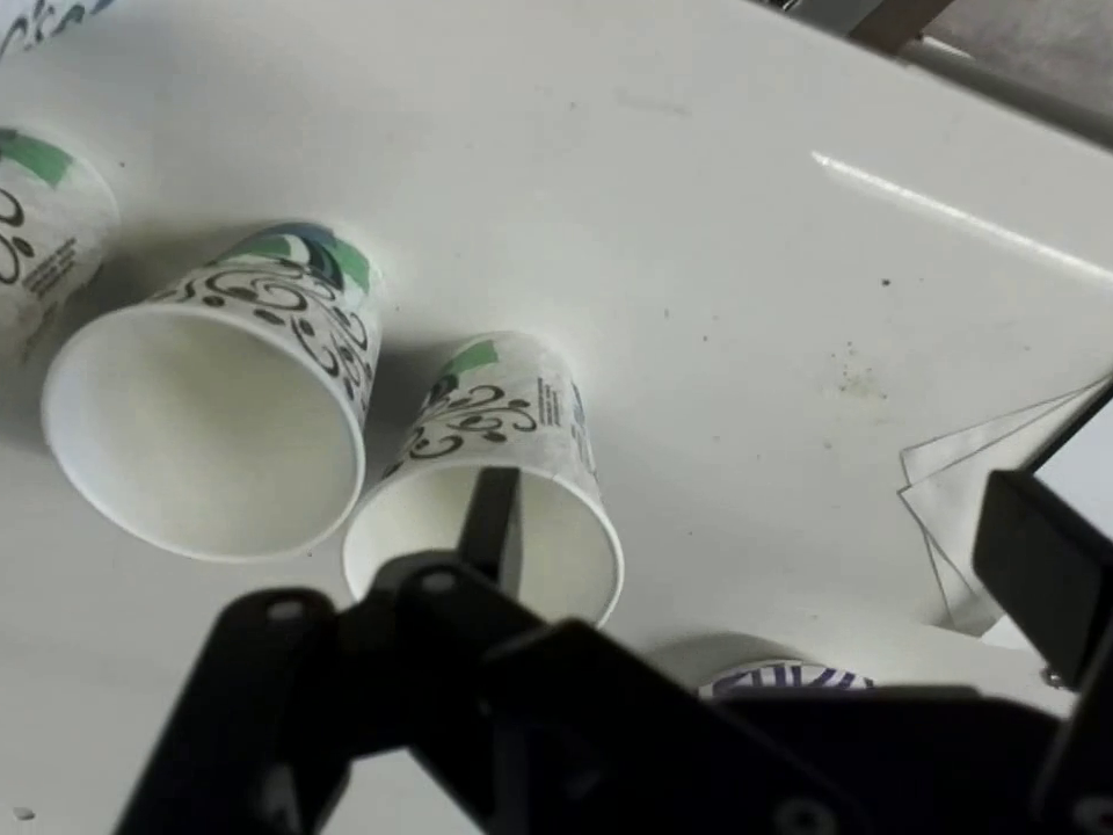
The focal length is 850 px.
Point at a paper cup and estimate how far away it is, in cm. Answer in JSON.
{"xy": [206, 386], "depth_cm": 27.2}
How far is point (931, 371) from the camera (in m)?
0.36
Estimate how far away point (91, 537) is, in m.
0.40
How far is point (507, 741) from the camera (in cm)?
9.5
